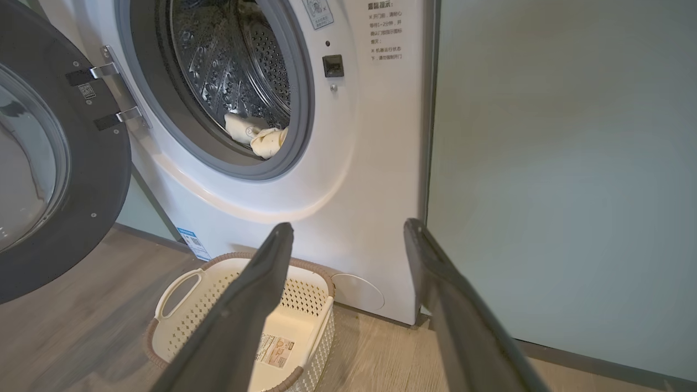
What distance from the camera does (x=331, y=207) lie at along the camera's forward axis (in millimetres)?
399

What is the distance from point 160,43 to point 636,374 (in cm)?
94.2

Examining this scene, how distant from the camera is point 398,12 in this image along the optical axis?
0.223 metres

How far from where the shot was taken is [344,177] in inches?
13.95

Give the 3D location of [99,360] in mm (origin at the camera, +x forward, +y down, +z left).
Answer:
(569, 365, 553)

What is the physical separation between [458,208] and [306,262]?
0.990 feet

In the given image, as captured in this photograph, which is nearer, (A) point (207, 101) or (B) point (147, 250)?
(A) point (207, 101)

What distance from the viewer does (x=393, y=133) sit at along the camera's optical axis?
11.46 inches

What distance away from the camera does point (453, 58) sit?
229 mm

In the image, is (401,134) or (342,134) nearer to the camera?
(401,134)

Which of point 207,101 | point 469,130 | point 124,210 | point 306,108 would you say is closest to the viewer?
point 469,130

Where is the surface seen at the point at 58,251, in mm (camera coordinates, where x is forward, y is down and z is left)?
(425, 92, 481)

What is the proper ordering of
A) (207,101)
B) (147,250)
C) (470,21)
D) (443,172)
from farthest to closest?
(147,250), (207,101), (443,172), (470,21)

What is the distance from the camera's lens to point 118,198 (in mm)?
476

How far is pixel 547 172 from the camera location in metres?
0.257

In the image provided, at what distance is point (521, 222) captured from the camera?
0.298 metres

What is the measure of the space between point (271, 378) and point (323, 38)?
55.0 centimetres

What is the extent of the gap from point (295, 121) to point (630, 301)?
465 millimetres

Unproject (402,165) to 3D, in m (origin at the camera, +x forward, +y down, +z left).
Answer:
(0.310, -0.035, -0.062)

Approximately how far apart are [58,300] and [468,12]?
1.160m

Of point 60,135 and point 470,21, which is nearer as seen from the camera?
point 470,21

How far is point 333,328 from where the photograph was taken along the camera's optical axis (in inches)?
19.22

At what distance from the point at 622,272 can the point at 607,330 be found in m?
0.117
